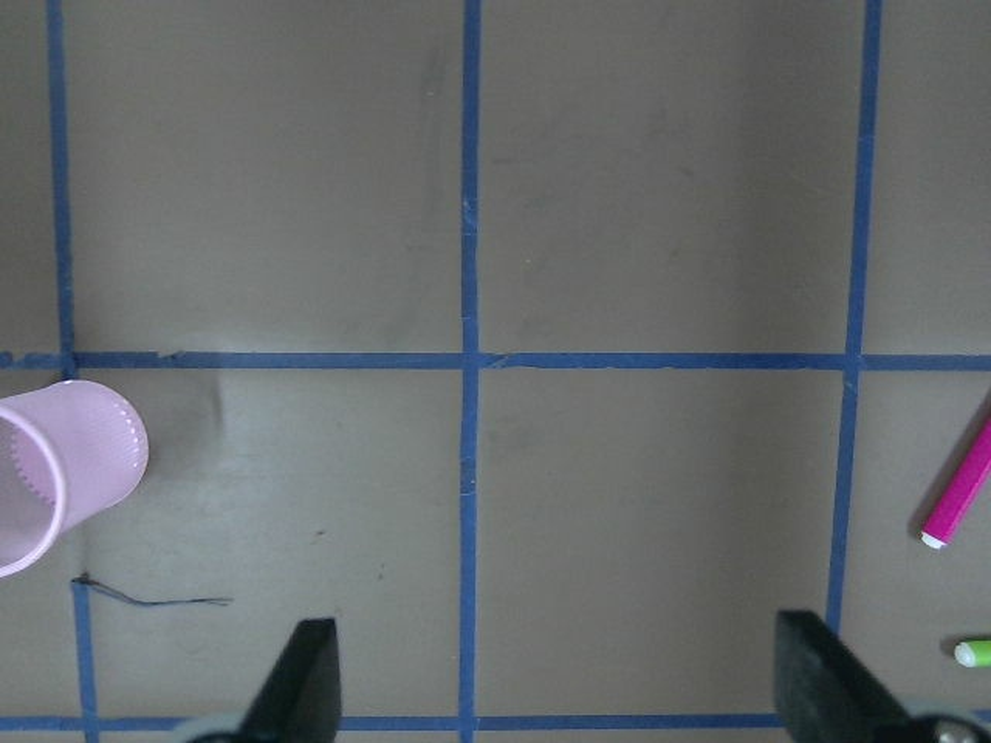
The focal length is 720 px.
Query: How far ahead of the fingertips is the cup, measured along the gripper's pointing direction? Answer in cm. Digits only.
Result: 21.4
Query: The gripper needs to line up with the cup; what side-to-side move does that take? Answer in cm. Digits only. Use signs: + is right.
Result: -23.3
